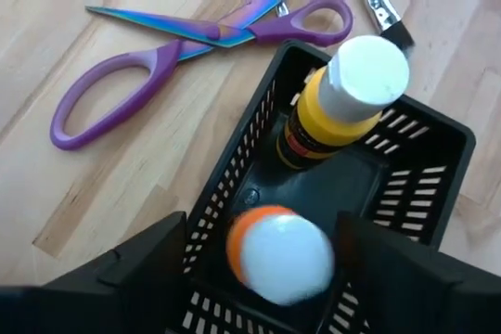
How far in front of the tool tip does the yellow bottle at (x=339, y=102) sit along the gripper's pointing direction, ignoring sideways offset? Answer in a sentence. The remaining forward travel before the fingers are even with the yellow bottle at (x=339, y=102) is 0.4 inches.
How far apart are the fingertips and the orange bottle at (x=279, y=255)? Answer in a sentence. From the end effector fingertips to the orange bottle at (x=279, y=255) it is 0.9 inches.
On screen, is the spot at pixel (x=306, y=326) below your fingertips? Yes.
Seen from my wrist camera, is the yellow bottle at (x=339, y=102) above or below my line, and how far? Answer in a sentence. In the end effector frame, the vertical misalignment between the approach axis and the yellow bottle at (x=339, y=102) is 1.6 inches up.
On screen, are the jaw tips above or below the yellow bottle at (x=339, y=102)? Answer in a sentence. The jaw tips appear below the yellow bottle at (x=339, y=102) in the photo.
